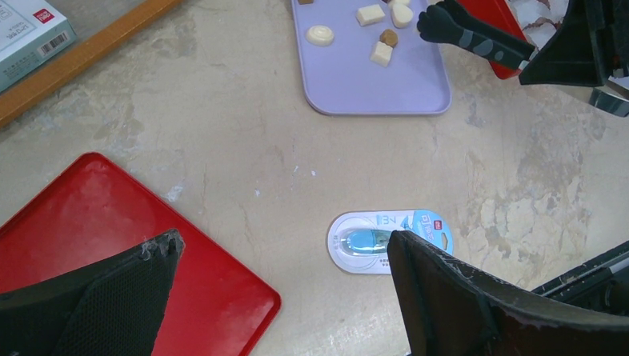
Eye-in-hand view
1. 1.7 in — is the surface at (503, 298) closer than that to the camera? Answer yes or no.
no
2. 40 in — is the surface at (431, 65) closer than that to the camera? Answer yes or no.
yes
3. 10 in — is the surface at (355, 178) closer than that to the camera? Answer yes or no.
no
4. 6 in — is the surface at (133, 53) closer than that to the camera? Answer yes or no.
no
5. 20 in — is the surface at (342, 275) closer than that to the camera? Answer yes or no.
yes
6. 8 in — is the surface at (441, 225) closer than that to the camera? Answer yes or no.
no
7. How much is the distance from the surface at (133, 53) to the surface at (441, 225), in inches?
16.6 in
8. What's the range from the camera to the surface at (30, 173), in inches?
12.7 in
